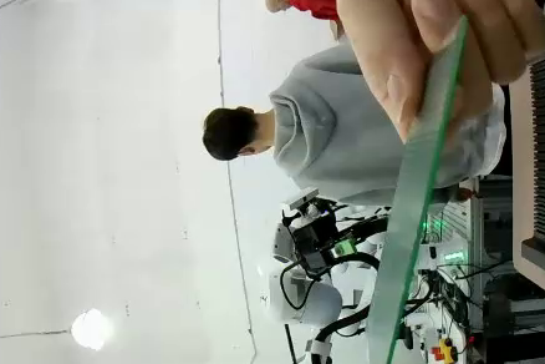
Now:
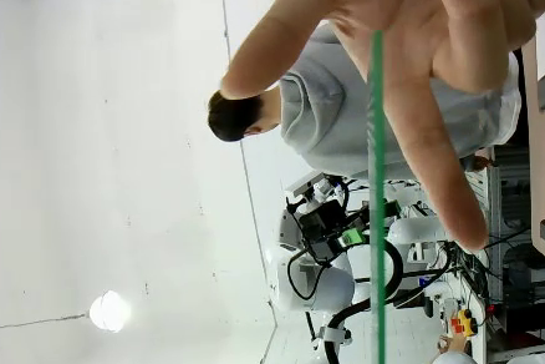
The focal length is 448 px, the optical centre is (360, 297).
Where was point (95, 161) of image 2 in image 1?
[83, 179]
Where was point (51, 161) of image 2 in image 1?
[40, 175]
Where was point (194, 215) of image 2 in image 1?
[179, 239]
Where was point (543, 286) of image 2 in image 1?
[522, 316]
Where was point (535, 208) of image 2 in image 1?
[517, 228]
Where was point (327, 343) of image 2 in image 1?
[314, 355]
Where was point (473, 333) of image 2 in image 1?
[453, 361]
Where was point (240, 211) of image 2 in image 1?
[224, 237]
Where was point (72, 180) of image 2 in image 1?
[60, 196]
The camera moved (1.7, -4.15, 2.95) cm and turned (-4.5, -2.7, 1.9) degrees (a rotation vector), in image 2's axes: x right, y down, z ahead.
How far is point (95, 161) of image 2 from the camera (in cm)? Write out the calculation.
Match in image 1: (83, 179)
Lens distortion: too large to triangulate
Estimated depth ~ 421.4 cm
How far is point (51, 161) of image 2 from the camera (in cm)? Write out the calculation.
Match in image 1: (40, 175)
Lens distortion: too large to triangulate
Estimated depth ~ 408.9 cm
